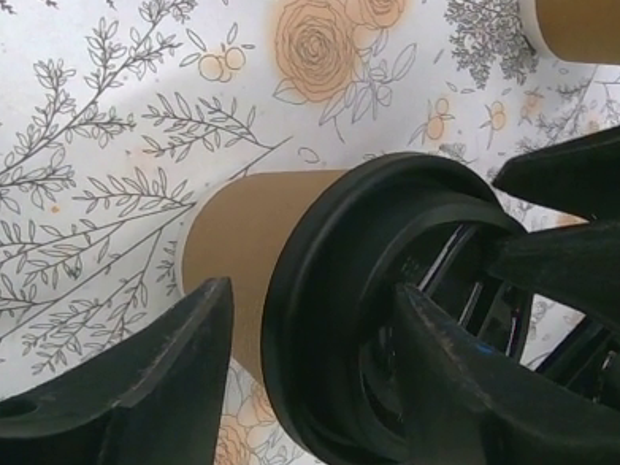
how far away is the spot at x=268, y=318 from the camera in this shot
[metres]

0.141 m.

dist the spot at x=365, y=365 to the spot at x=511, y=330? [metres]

0.057 m.

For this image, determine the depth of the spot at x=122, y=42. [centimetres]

20.1 cm.

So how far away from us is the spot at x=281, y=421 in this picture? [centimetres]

15.3 cm.

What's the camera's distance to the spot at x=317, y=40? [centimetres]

24.6 cm.

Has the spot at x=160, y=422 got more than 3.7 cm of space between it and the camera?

Yes.

